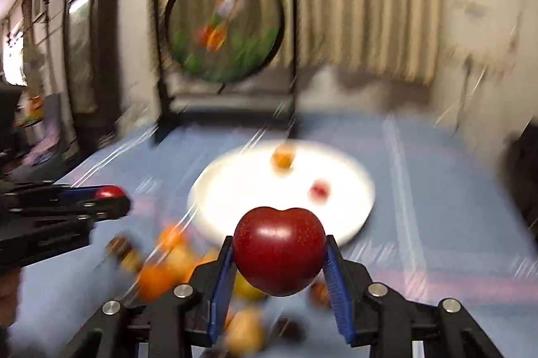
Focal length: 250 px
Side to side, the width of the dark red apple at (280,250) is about 3.9cm.
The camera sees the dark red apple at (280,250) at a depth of 9.5cm.
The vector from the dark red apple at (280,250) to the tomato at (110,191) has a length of 18.1cm.
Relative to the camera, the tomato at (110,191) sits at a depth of 19.1cm.
